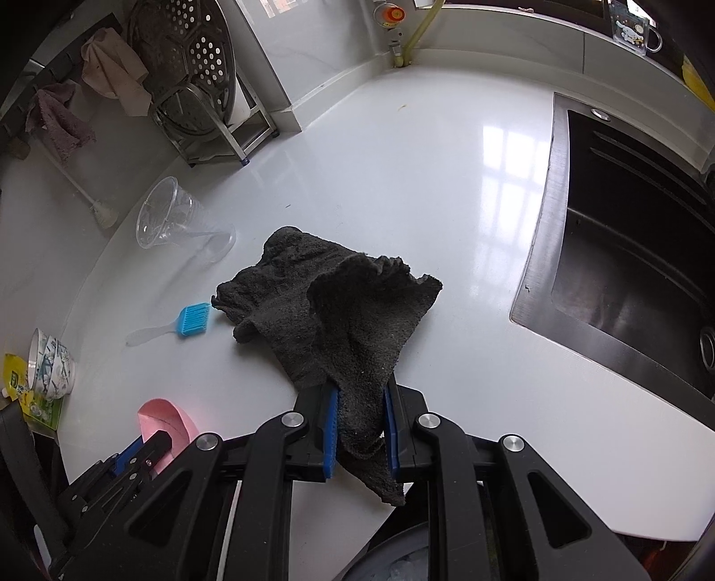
Q: distance between pixel (484, 423) and pixel (479, 306)?
A) 3 inches
B) 9 inches
C) 2 inches
D) 5 inches
-> A
Say the depth of pixel (495, 154).
A) 9 inches
B) 4 inches
-> A
Camera-to-pixel (517, 393) range?
A) 5 inches
B) 2 inches
-> A
Is pixel (142, 397) in front of pixel (479, 306), as seen from the camera?
A) No
B) Yes
-> A
I'd like the distance from the camera to pixel (484, 423).
A) 5 inches
B) 3 inches
-> A
